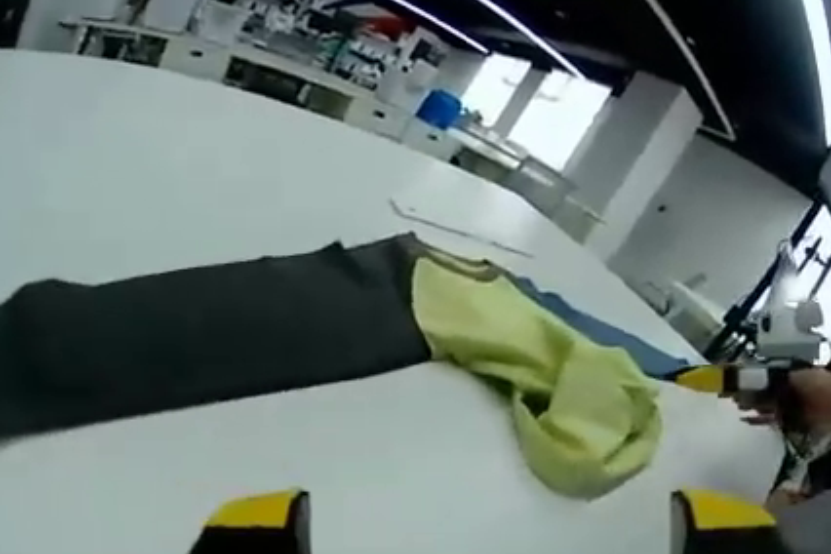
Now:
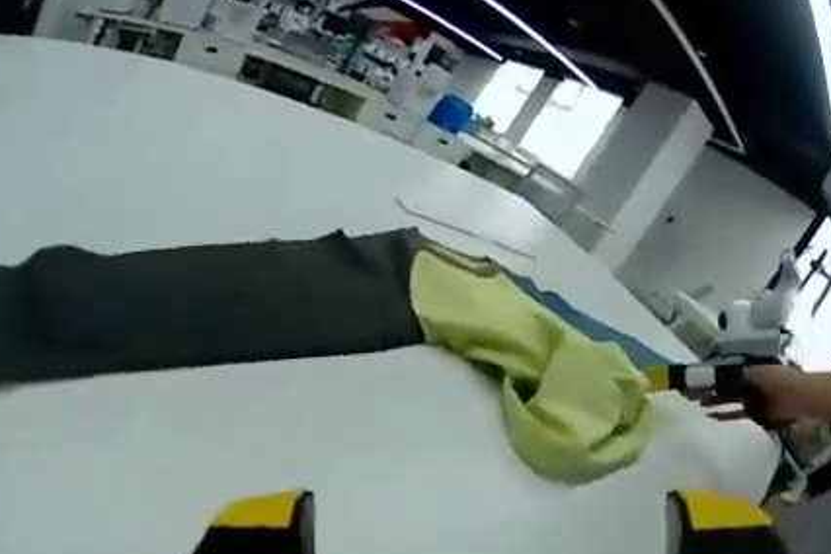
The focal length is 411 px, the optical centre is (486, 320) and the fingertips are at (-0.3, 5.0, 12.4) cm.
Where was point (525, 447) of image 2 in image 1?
[536, 462]
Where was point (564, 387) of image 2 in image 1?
[575, 400]
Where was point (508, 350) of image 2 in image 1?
[516, 362]
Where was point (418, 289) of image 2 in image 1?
[420, 301]
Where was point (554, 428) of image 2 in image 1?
[566, 442]
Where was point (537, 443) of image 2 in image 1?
[549, 458]
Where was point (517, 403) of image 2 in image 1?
[527, 417]
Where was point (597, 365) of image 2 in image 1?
[605, 373]
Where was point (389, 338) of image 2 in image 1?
[395, 357]
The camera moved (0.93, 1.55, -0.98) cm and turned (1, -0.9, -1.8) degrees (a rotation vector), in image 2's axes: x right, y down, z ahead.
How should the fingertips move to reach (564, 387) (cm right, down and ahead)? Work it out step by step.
Match in image 1: (575, 400)
Lens distortion: small
Without the rotation = (575, 400) rotated by (-1, 0.9, 1.8) degrees = (579, 411)
Disparity in y = 411 − 387 = 24 px
Pixels from centre = 411 − 320 = 91 px
Depth = (focal length × move down − pixels from centre × move ahead) ÷ disparity = (411 × 1.55 − 91 × (-0.98)) ÷ 24 = (637.05 − (-89.18)) ÷ 24 = 726.23 ÷ 24 = 30.3 cm
Right of the camera = (x − centre x) × depth ÷ focal length = (564 − 486) × 30.3 ÷ 411 = 5.8 cm
Down from the camera = (y − centre y) × depth ÷ focal length = (387 − 320) × 30.3 ÷ 411 = 4.9 cm
Offset = (right, down, depth) − fingertips = (5.8, 4.9, 30.3) − (-0.3, 5.0, 12.4) = (6.1, -0.1, 17.9) cm
Between the fingers? no
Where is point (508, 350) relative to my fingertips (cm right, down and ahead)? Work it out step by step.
Match in image 1: (516, 362)
Lens distortion: small
Without the rotation = (516, 362) rotated by (-1, 0.9, 1.8) degrees = (521, 370)
Disparity in y = 370 − 350 = 20 px
Pixels from centre = 370 − 320 = 50 px
Depth = (focal length × move down − pixels from centre × move ahead) ÷ disparity = (411 × 1.55 − 50 × (-0.98)) ÷ 20 = (637.05 − (-49)) ÷ 20 = 686.05 ÷ 20 = 34.3 cm
Right of the camera = (x − centre x) × depth ÷ focal length = (508 − 486) × 34.3 ÷ 411 = 1.8 cm
Down from the camera = (y − centre y) × depth ÷ focal length = (350 − 320) × 34.3 ÷ 411 = 2.5 cm
Offset = (right, down, depth) − fingertips = (1.8, 2.5, 34.3) − (-0.3, 5.0, 12.4) = (2.1, -2.5, 21.9) cm
Between the fingers? no
